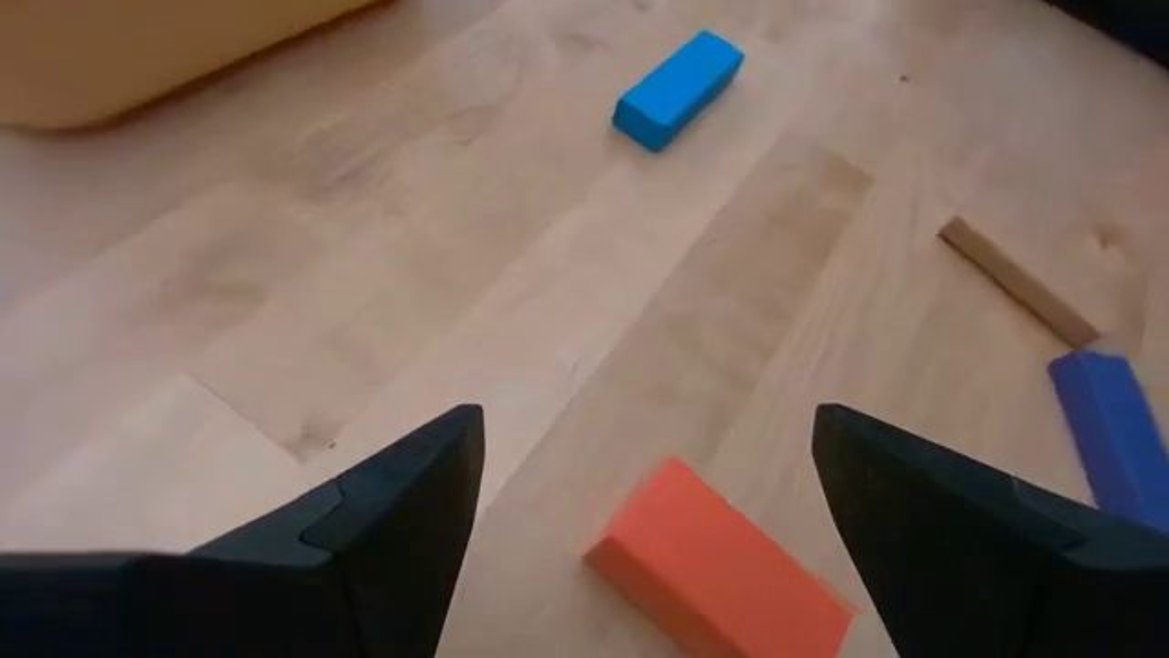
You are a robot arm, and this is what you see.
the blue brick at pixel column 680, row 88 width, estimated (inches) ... 1.0
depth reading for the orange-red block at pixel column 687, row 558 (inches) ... 5.7
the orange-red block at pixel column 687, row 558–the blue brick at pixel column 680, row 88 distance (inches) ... 7.7
